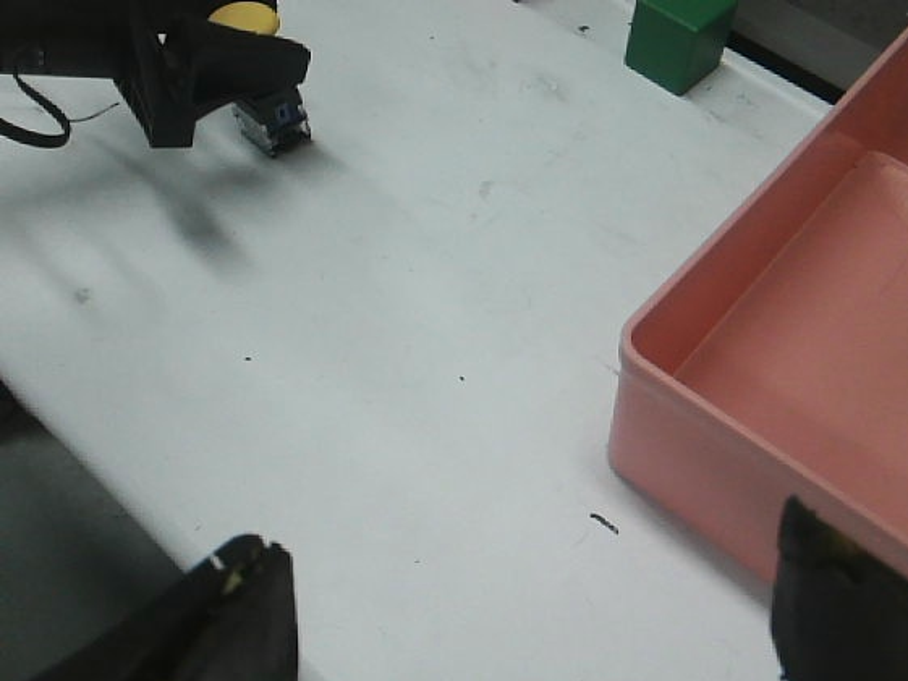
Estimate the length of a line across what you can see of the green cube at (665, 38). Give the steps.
True size ≈ 6.0 cm
Endpoints: (631, 32), (720, 50)
Size in the image = √((720 − 631)² + (50 − 32)²) = 91 px
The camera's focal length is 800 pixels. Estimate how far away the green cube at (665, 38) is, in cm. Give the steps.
Depth = focal length × true size ÷ size in the image = 800 × 6.0 ÷ 91 = 52.7 cm
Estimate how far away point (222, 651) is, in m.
0.093
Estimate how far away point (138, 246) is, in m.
0.433
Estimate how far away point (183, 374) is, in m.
0.393
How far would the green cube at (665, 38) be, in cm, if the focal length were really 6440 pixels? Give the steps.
Depth = focal length × true size ÷ size in the image = 6440 × 6.0 ÷ 91 = 424.6 cm
